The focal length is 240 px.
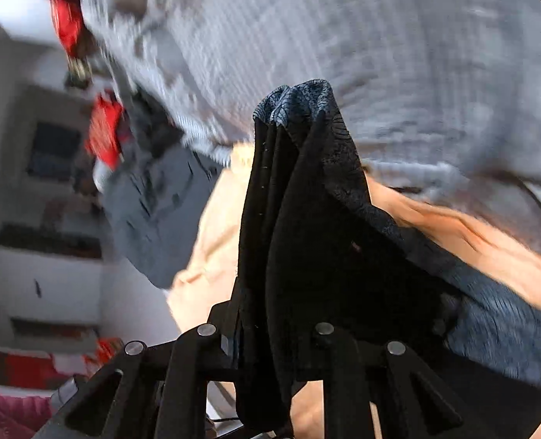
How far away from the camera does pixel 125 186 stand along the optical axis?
0.792 meters

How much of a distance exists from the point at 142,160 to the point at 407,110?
73.9cm

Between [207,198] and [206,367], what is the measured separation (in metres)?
0.442

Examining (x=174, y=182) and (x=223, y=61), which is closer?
(x=223, y=61)

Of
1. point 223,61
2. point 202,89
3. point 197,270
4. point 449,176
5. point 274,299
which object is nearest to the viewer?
point 274,299

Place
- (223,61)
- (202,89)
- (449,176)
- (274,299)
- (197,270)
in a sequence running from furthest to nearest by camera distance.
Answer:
(197,270)
(202,89)
(223,61)
(449,176)
(274,299)

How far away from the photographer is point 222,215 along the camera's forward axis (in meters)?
0.425

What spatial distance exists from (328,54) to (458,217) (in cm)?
20.2

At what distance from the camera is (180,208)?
542 millimetres

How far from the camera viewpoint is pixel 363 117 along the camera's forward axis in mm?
180

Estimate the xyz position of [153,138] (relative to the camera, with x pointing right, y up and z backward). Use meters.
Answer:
(-0.343, 0.241, -0.607)

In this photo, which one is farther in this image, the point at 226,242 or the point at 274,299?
the point at 226,242

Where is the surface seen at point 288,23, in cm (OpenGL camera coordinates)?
(1.4, 14.7, -13.1)

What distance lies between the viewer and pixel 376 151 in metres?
0.215

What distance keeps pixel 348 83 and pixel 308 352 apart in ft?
0.594

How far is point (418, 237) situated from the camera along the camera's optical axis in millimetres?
217

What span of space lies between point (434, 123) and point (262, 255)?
0.513 feet

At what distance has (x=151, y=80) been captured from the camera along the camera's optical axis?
344mm

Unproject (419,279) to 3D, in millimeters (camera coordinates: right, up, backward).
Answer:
(155, -62, -206)

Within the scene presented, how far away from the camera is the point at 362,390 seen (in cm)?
4.5

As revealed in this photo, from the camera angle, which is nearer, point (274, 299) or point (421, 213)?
point (274, 299)

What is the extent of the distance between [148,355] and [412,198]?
269 mm

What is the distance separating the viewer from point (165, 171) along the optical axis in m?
0.611
